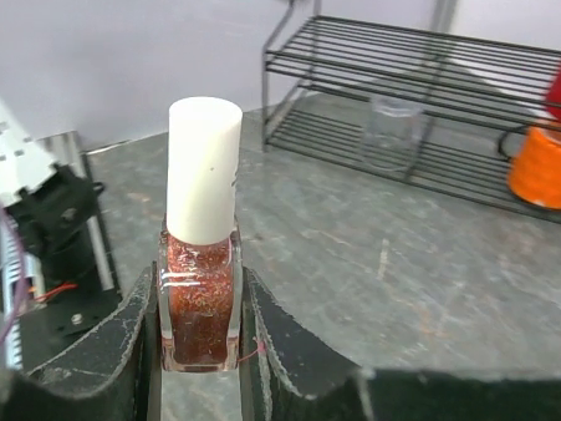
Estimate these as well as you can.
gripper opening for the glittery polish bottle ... 1.9 cm
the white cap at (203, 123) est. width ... 1.5 cm
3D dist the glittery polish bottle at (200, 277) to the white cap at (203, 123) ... 3.5 cm
